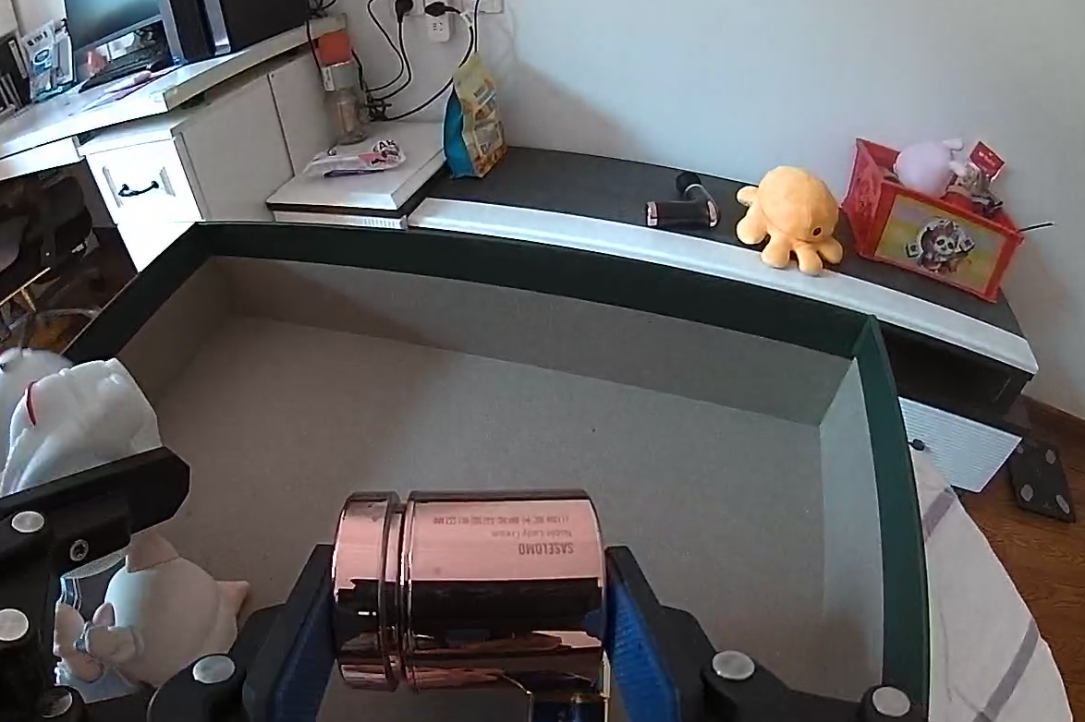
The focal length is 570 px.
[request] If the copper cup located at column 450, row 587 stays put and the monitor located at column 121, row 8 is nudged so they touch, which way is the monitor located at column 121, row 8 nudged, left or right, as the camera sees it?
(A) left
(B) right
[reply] B
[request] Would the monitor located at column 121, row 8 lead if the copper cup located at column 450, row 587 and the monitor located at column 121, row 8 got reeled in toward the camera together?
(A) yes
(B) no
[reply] B
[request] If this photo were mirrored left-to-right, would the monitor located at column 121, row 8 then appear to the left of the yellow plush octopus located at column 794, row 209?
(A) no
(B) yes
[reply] A
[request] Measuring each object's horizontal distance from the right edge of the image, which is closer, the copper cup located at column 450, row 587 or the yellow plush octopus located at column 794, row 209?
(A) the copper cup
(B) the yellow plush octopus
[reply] B
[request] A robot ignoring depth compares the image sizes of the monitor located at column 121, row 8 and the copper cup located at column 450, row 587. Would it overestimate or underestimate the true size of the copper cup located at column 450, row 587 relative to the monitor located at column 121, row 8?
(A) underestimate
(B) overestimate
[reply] B
